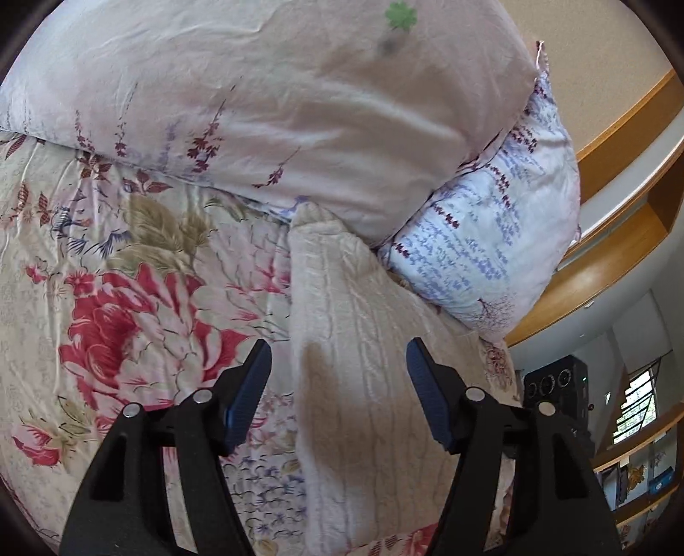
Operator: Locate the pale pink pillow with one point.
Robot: 278,107
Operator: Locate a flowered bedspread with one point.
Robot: 128,321
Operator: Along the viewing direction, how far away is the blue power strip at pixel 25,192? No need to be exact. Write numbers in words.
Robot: no blue power strip in this image
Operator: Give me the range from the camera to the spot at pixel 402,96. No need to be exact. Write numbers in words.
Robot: fifteen centimetres
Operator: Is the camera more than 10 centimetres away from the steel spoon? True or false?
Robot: can't see any steel spoon
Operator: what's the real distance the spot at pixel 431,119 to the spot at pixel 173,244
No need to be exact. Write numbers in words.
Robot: twenty-one centimetres
